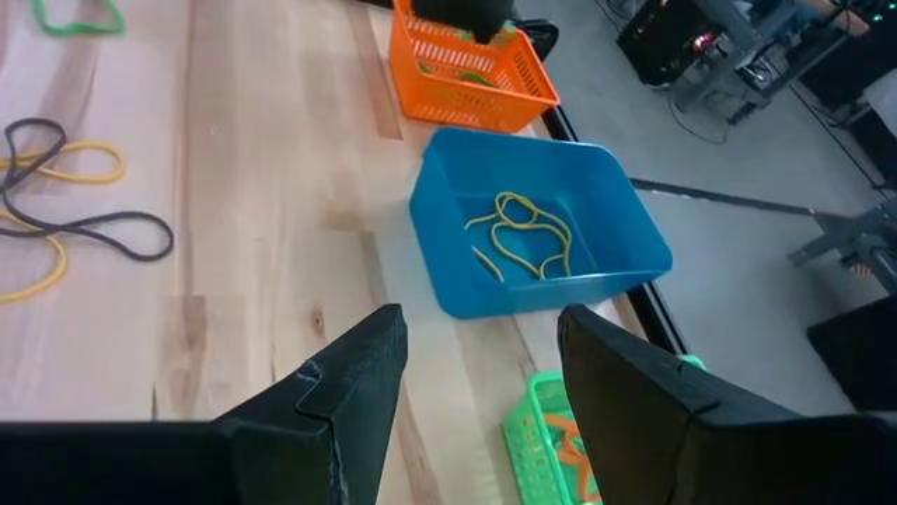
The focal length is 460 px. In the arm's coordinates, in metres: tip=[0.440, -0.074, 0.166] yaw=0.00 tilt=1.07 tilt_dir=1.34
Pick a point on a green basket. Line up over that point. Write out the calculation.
Green basket: pixel (547, 477)
Going straight down, the gripper lands at: (335, 473)
Gap right in the image ≈ 0.101 m
Gap up in the image ≈ -0.001 m
Image right, in the arm's axes = (cos(yaw), sin(yaw)) = (cos(0.00), sin(0.00)) = (1.000, 0.000)
Image up, in the arm's axes = (-sin(yaw), cos(yaw)) = (0.000, 1.000)
Move = gap right × image right + gap up × image up = 0.101 × (1.000, 0.000) + (-0.001) × (0.000, 1.000) = (0.101, -0.001) m
New position = tip + move = (0.440, -0.074) + (0.101, -0.001) = (0.541, -0.075) m
Length of the move = √(0.101² + (-0.001)²) = 0.101 m
Lined up already (within 0.02 m)? 0.101 ≥ 0.02, so no
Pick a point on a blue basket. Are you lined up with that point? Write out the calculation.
Blue basket: pixel (481, 163)
Going straight down, the gripper lands at: (335, 473)
Gap right in the image ≈ 0.073 m
Gap up in the image ≈ 0.225 m
Image right, in the arm's axes = (cos(yaw), sin(yaw)) = (cos(0.00), sin(0.00)) = (1.000, 0.000)
Image up, in the arm's axes = (-sin(yaw), cos(yaw)) = (0.000, 1.000)
Move = gap right × image right + gap up × image up = 0.073 × (1.000, 0.000) + 0.225 × (0.000, 1.000) = (0.073, 0.225) m
New position = tip + move = (0.440, -0.074) + (0.073, 0.225) = (0.513, 0.151) m
Length of the move = √(0.073² + 0.225²) = 0.237 m
Lined up (within 0.02 m)? 0.237 ≥ 0.02, so no
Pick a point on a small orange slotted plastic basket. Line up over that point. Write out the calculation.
Small orange slotted plastic basket: pixel (435, 56)
Going straight down, the gripper lands at: (335, 473)
Gap right in the image ≈ 0.038 m
Gap up in the image ≈ 0.391 m
Image right, in the arm's axes = (cos(yaw), sin(yaw)) = (cos(0.00), sin(0.00)) = (1.000, 0.000)
Image up, in the arm's axes = (-sin(yaw), cos(yaw)) = (0.000, 1.000)
Move = gap right × image right + gap up × image up = 0.038 × (1.000, 0.000) + 0.391 × (0.000, 1.000) = (0.038, 0.391) m
New position = tip + move = (0.440, -0.074) + (0.038, 0.391) = (0.478, 0.317) m
Length of the move = √(0.038² + 0.391²) = 0.393 m
Lined up already (within 0.02 m)? 0.393 ≥ 0.02, so no
